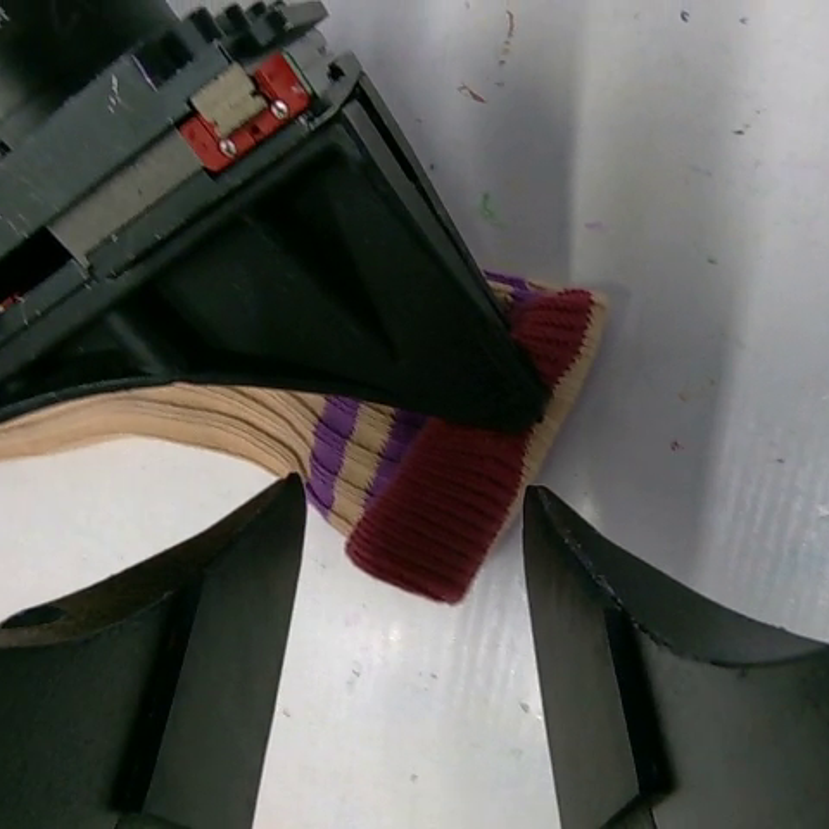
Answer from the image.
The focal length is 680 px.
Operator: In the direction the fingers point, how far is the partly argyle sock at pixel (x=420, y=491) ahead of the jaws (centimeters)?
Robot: 1.1
